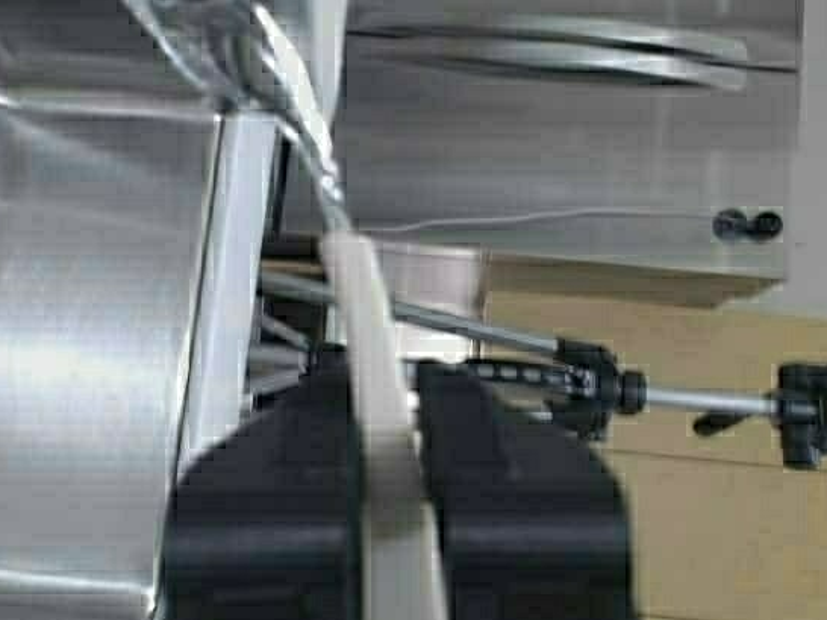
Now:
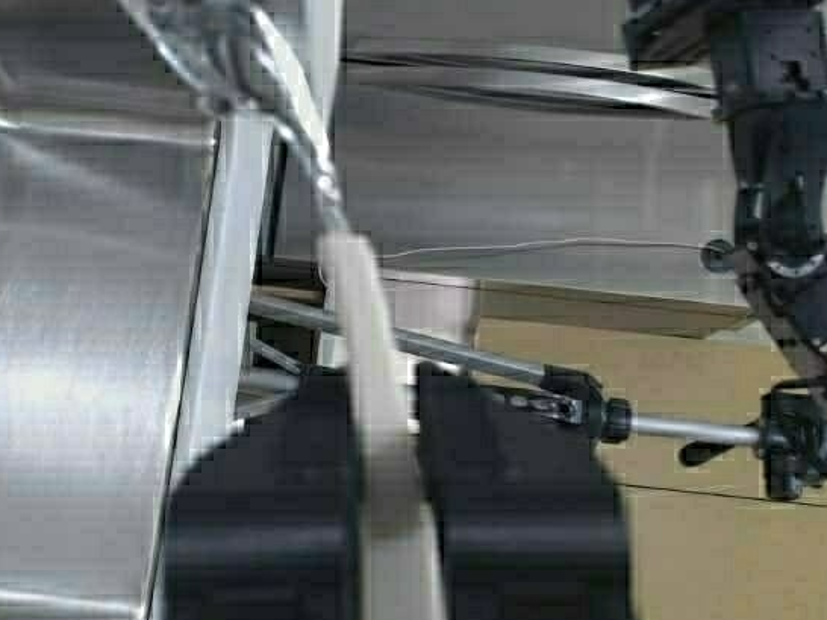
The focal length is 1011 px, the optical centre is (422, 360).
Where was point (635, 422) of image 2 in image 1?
[648, 393]
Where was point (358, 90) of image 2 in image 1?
[362, 63]
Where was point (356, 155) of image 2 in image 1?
[362, 129]
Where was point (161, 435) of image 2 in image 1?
[169, 412]
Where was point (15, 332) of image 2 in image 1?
[20, 310]
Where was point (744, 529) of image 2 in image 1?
[757, 500]
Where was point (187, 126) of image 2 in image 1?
[188, 102]
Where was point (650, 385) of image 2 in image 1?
[663, 356]
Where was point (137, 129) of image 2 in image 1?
[137, 103]
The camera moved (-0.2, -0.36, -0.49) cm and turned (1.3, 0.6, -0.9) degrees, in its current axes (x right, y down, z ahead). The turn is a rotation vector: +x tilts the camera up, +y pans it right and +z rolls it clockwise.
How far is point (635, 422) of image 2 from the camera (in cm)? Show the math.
Match in image 1: (648, 393)
Lens distortion: small
With the camera's turn undone = (648, 393) rotated by (-1.3, -0.6, 0.9) degrees = (636, 419)
Shift in y = 419 - 422 = -3 px, too small to triangulate
Depth: about 91.4 cm
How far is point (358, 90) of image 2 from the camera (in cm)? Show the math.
Match in image 1: (362, 63)
Lens distortion: small
With the camera's turn undone = (362, 63) rotated by (-1.3, -0.6, 0.9) degrees = (356, 87)
Shift in y = 87 - 90 = -3 px, too small to triangulate
Depth: about 186.0 cm
